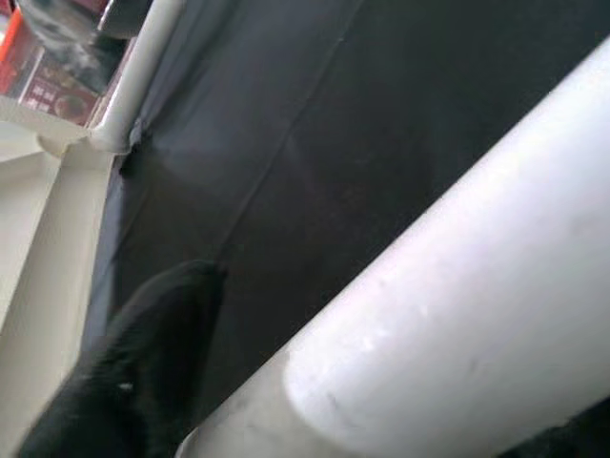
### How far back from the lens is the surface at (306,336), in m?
Around 0.072 meters.

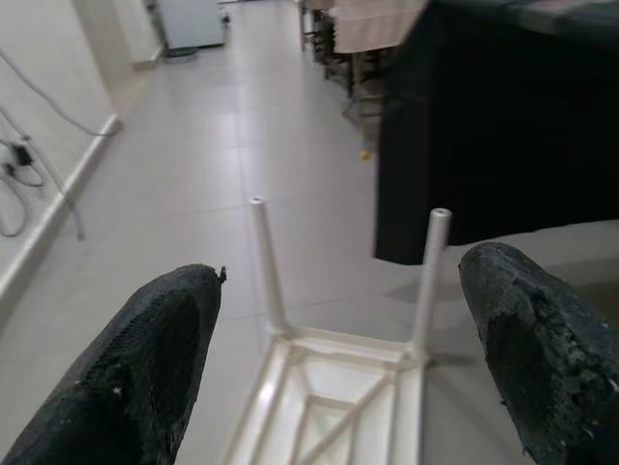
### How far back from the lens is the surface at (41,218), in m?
Around 1.290 meters.

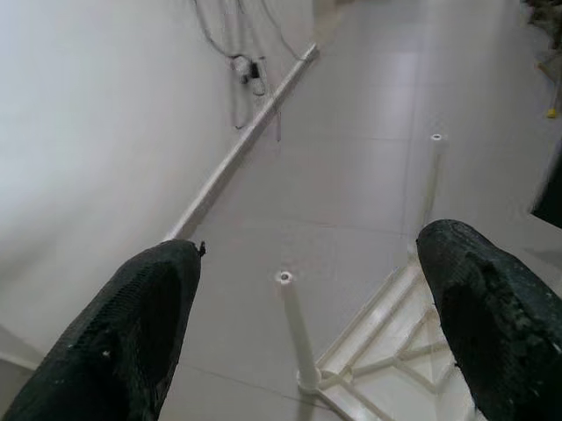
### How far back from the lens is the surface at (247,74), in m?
Around 1.443 meters.

